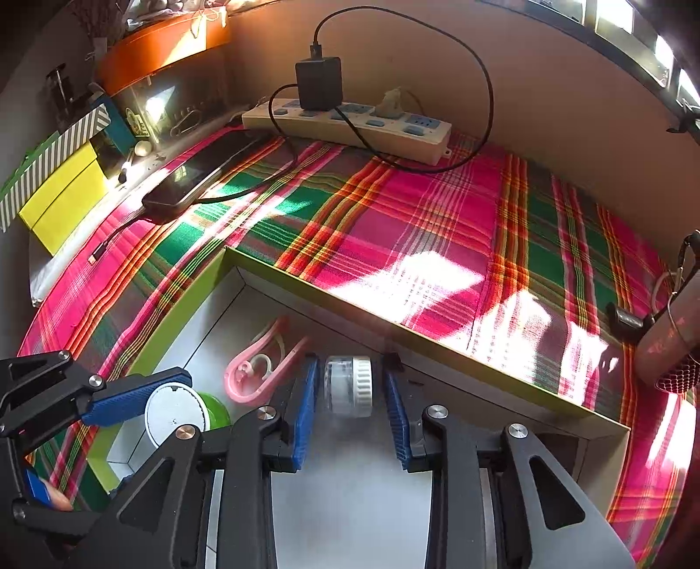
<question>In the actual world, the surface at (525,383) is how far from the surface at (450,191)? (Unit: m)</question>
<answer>0.176m</answer>
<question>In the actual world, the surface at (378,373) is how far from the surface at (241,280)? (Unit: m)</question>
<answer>0.094m</answer>
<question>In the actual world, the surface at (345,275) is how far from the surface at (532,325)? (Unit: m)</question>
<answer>0.123m</answer>
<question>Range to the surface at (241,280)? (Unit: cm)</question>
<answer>15.2cm</answer>
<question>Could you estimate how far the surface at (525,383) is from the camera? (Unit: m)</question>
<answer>0.088m</answer>
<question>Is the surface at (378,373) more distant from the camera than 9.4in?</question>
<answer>no</answer>
